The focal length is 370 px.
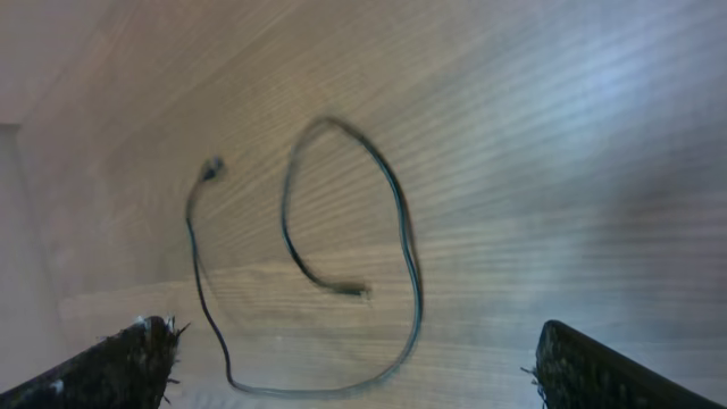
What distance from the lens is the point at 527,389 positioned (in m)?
0.256

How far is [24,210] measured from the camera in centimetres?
80.5

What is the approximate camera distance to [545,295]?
0.240 meters

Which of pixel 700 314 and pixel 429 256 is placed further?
pixel 429 256

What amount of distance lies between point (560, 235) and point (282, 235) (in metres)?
0.248

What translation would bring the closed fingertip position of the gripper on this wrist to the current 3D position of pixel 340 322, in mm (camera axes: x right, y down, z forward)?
(-19, 77, 249)

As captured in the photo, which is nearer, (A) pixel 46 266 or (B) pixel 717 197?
(B) pixel 717 197

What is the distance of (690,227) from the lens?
19.4 cm

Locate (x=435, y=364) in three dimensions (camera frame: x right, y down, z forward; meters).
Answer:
(0.060, 0.129, 0.294)

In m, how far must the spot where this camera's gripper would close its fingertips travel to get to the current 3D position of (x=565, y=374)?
0.049

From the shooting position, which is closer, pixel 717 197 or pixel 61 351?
pixel 717 197

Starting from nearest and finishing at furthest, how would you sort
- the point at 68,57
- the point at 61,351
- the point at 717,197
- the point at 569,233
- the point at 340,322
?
the point at 717,197
the point at 569,233
the point at 340,322
the point at 68,57
the point at 61,351

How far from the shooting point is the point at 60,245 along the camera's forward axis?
0.745 metres

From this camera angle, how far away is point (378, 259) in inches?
12.17

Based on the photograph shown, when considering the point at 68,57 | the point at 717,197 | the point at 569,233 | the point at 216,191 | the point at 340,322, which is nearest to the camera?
the point at 717,197

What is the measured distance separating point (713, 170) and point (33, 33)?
747mm

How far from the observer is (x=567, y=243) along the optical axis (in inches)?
9.00

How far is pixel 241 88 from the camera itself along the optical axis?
1.224 feet

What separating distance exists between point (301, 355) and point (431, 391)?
144mm

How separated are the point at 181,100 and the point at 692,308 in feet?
1.614

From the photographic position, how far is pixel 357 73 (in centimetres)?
29.5

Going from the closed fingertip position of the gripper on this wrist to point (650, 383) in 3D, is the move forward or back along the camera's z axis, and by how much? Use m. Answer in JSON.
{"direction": "back", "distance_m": 0.032}

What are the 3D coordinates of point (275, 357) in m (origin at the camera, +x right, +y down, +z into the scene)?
(-0.094, 0.171, 0.406)

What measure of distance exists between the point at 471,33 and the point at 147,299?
57.2cm

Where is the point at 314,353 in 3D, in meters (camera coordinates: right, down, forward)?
(-0.047, 0.153, 0.371)

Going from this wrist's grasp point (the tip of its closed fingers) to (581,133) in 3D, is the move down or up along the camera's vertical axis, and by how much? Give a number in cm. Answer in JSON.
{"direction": "up", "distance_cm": 7.6}

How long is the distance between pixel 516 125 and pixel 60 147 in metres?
0.781
